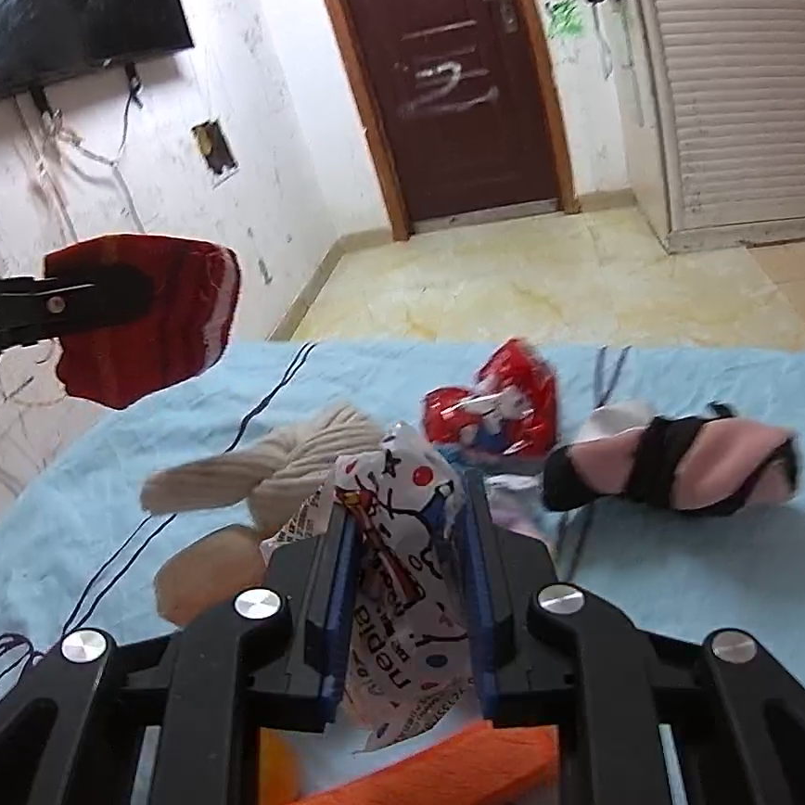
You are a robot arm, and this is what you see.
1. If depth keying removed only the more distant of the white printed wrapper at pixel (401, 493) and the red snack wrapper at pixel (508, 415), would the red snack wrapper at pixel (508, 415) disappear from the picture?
yes
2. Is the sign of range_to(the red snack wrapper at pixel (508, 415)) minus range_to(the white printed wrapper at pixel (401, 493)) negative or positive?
positive
